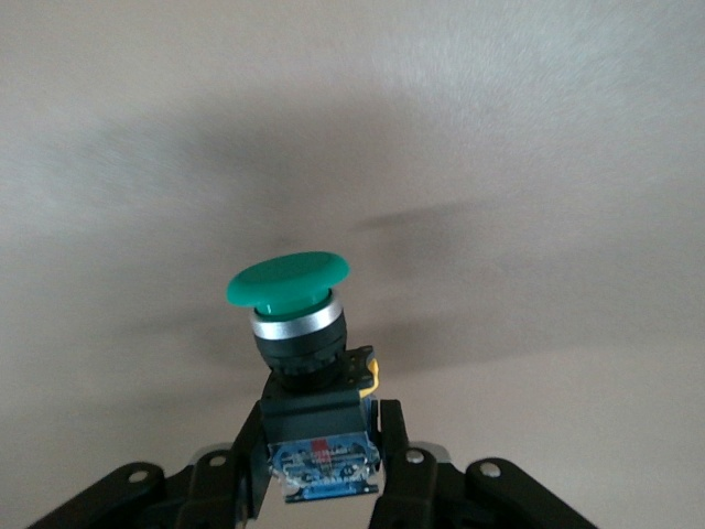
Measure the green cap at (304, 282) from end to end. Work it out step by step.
Physical size ≈ 3.7 cm
Opposite edges: (227, 298), (347, 274)
Apparent size = √((347 − 227)² + (298 − 274)²) = 122 px
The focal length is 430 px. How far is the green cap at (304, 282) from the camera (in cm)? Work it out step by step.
Depth = focal length × physical size / apparent size = 430 × 3.7 / 122 = 13.0 cm
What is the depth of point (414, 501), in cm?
9.0
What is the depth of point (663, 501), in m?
0.226
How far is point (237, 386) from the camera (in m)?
0.222
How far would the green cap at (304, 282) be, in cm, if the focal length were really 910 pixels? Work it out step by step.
Depth = focal length × physical size / apparent size = 910 × 3.7 / 122 = 27.6 cm
